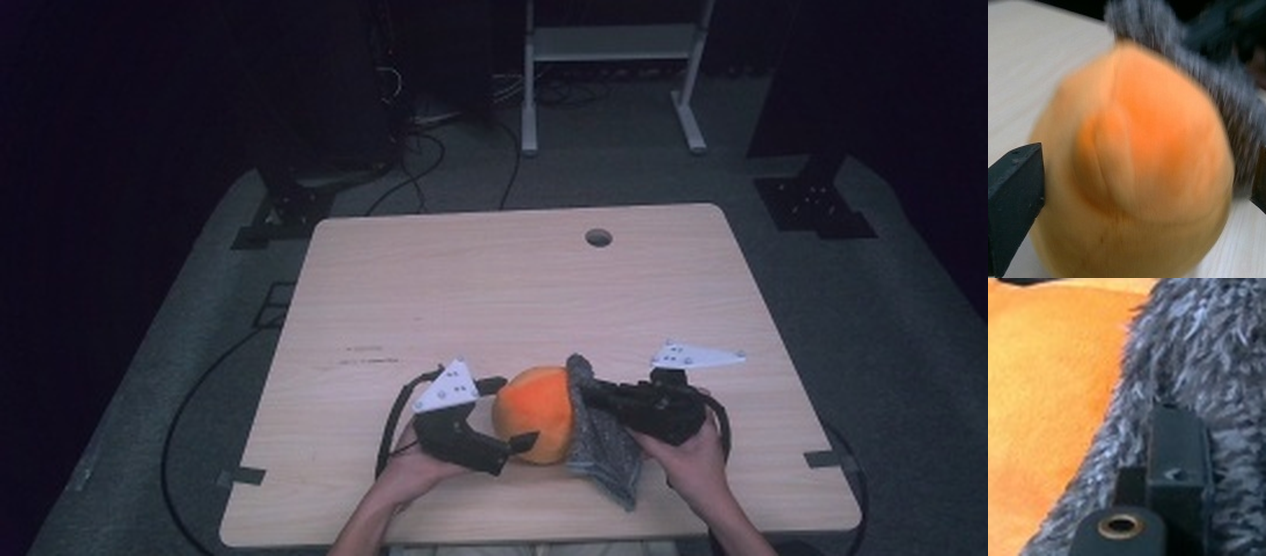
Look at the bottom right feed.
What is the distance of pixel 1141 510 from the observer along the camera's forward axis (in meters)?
0.07

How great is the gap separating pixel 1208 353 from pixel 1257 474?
0.02 meters

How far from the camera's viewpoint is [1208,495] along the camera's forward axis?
74 mm

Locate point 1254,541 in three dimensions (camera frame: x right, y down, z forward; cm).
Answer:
(1.8, 1.8, 7.9)

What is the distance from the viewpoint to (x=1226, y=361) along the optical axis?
0.09 meters

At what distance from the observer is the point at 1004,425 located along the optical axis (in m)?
0.15

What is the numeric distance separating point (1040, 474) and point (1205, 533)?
0.07m

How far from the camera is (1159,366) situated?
0.10m

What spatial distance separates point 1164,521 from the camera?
74mm

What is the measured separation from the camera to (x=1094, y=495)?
0.10 metres

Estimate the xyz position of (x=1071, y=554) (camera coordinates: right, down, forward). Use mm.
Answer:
(-6, 15, 63)

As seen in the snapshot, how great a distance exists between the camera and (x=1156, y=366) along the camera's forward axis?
0.10m

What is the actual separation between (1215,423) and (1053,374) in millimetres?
66

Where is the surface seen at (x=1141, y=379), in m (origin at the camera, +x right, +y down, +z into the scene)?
(0.003, -0.007, 0.099)

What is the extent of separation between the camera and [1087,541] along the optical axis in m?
0.07
